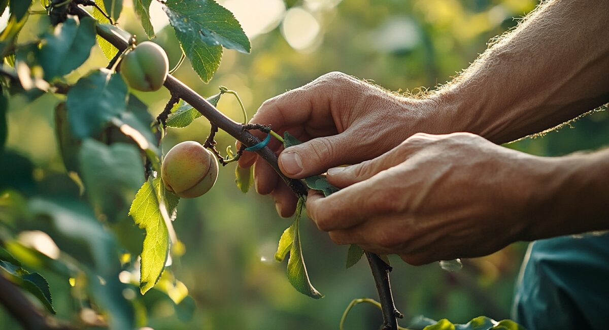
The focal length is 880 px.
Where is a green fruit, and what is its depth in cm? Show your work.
Pixel: (189, 170)
Opposite edges: (162, 179), (216, 160)
Apparent size = sqrt((216 - 162)^2 + (179 - 160)^2) = 57 px
True size: about 4.0 cm
Depth = focal length * true size / apparent size = 880 * 4.0 / 57 = 61.8 cm
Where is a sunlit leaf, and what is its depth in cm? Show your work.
Pixel: (153, 229)
Opposite edges: (147, 290), (155, 178)
Apparent size = sqrt((155 - 147)^2 + (290 - 178)^2) = 112 px
True size: about 6.8 cm
Depth = focal length * true size / apparent size = 880 * 6.8 / 112 = 53.4 cm
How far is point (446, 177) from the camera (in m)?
0.55
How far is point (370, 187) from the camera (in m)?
0.55
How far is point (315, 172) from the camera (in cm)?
61.2
